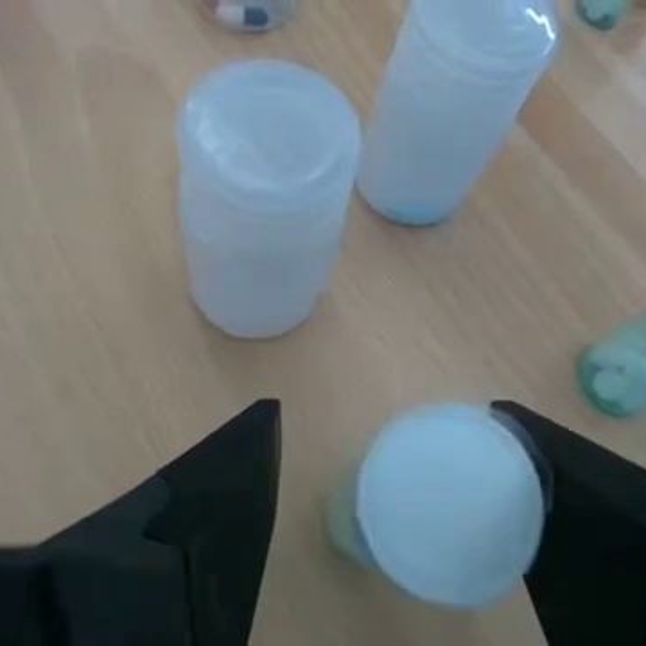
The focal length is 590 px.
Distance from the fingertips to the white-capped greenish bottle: 3.1 centimetres.
